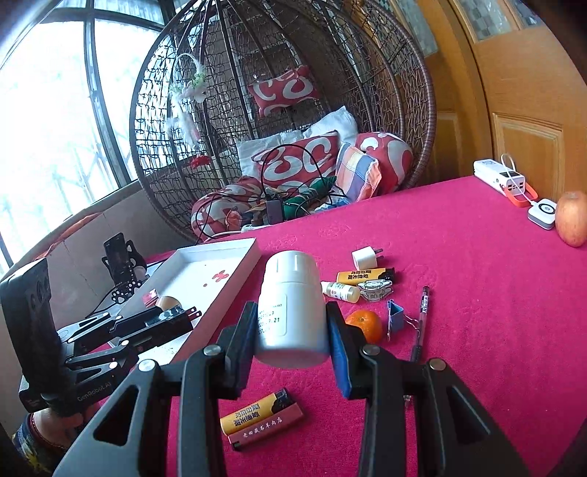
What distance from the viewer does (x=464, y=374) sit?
0.133m

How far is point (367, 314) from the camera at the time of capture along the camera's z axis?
210 millimetres

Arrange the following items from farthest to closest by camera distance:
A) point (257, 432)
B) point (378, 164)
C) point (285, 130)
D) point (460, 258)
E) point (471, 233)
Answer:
point (285, 130) → point (378, 164) → point (471, 233) → point (460, 258) → point (257, 432)

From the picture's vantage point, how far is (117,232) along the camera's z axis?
633 mm

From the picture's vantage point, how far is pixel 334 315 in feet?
0.341

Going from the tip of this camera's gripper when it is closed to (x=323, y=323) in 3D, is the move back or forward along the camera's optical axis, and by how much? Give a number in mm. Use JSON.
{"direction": "back", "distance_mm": 27}

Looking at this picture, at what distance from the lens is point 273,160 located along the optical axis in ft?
2.944

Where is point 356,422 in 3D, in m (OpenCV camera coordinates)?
(0.055, 0.149, 0.144)

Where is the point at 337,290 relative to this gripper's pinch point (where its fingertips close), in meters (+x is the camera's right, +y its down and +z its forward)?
(0.056, 0.016, 0.143)

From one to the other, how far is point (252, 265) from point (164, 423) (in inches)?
14.48

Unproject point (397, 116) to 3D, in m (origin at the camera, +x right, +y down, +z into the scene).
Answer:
(0.362, -0.450, 0.614)

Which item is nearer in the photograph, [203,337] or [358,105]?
[203,337]

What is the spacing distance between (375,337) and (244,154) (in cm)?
98.7

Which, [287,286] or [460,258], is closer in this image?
[287,286]

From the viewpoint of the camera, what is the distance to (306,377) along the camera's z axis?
0.665ft

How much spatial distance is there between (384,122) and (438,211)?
0.545 meters

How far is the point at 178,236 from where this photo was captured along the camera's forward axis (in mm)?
942

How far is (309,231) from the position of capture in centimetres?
47.0

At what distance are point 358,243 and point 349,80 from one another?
2.718 ft

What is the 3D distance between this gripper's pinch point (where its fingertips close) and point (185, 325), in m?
0.118

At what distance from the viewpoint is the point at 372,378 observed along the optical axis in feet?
0.216

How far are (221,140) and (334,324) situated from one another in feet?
3.582

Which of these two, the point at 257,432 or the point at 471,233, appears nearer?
the point at 257,432

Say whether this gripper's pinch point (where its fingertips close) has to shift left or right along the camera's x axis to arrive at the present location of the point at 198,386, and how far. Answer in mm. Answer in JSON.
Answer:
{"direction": "left", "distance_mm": 31}

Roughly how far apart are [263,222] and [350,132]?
565mm

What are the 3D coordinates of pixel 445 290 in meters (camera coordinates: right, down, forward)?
(0.183, 0.050, 0.221)

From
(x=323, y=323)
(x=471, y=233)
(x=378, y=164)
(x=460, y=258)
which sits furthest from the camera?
(x=378, y=164)
